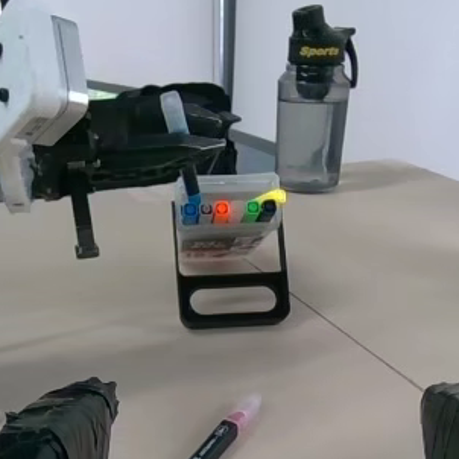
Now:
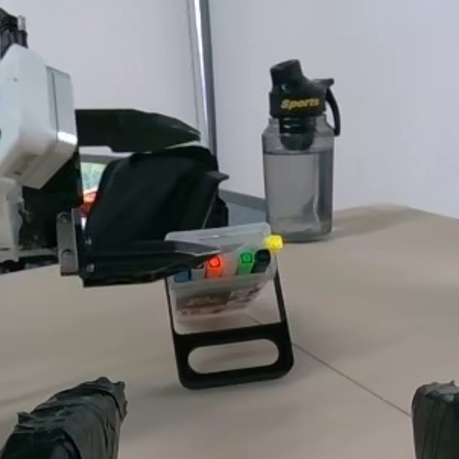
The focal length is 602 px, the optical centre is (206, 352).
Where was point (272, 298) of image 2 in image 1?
[274, 248]
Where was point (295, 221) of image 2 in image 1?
[303, 170]
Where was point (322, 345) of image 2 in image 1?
[319, 296]
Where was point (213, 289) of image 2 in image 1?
[218, 234]
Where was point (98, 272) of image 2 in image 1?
moved
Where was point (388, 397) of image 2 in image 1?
[377, 352]
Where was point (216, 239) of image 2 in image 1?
[223, 185]
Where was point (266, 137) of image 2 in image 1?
[282, 83]
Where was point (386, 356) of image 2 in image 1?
[378, 312]
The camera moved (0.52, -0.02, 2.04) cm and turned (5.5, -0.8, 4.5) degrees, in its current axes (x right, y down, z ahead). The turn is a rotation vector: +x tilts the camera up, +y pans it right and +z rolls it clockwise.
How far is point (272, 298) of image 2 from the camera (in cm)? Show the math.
In image 1: (274, 248)
Lens distortion: small
Corrected for the turn = (274, 248) rotated by (-5.5, 0.8, -4.5) degrees = (276, 301)
Shift in x = 276 - 272 = 4 px, too small to triangulate
Depth ≈ 42.3 cm
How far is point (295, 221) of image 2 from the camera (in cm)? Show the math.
In image 1: (303, 170)
Lens distortion: small
Corrected for the turn = (303, 170) rotated by (-5.5, 0.8, -4.5) degrees = (297, 224)
Shift in y = 224 - 221 = 3 px, too small to triangulate
Depth ≈ 68.2 cm
